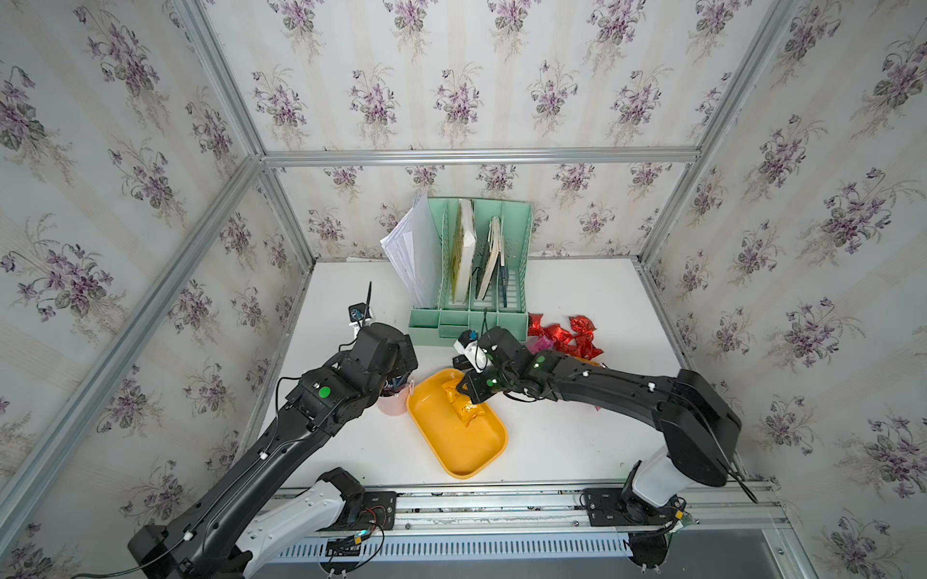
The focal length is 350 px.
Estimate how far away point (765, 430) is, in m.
0.803
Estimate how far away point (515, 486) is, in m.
0.795
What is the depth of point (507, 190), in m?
1.097
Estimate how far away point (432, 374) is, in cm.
88.8
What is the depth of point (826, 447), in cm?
67.6
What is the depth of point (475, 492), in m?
0.781
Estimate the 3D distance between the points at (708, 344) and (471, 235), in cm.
72.6
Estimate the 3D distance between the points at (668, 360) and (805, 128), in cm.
61.0
